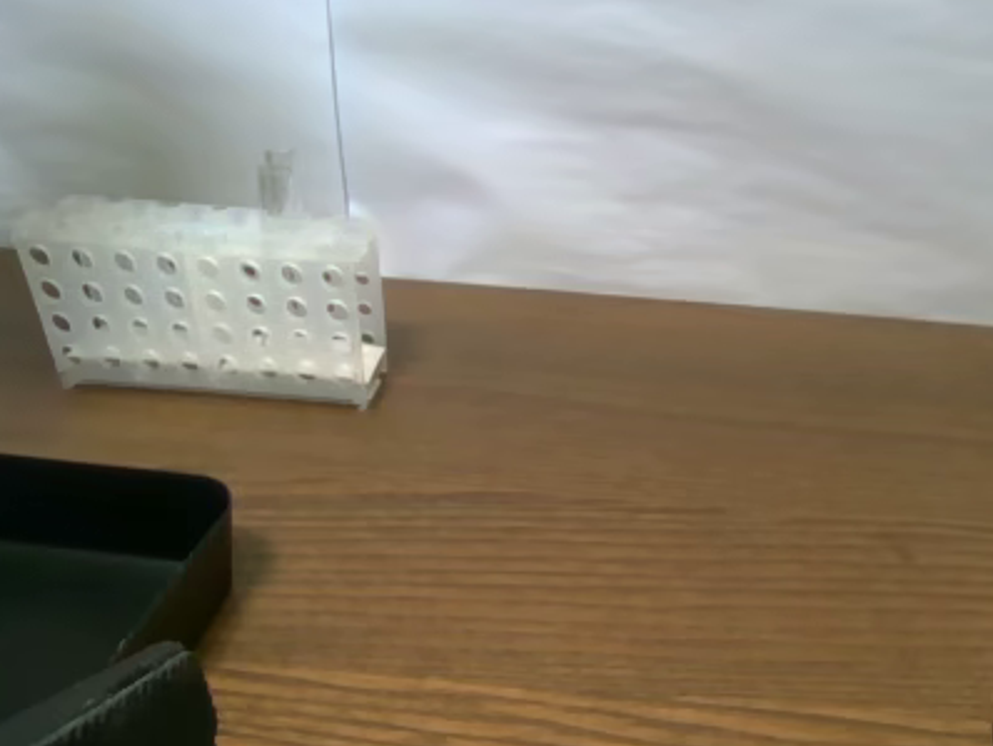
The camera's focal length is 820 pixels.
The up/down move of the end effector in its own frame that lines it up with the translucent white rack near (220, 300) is 6.6 cm down.
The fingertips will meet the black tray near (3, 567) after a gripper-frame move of 25.5 cm left, 13.2 cm down and 19.7 cm forward.
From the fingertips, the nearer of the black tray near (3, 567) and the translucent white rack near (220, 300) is the black tray.
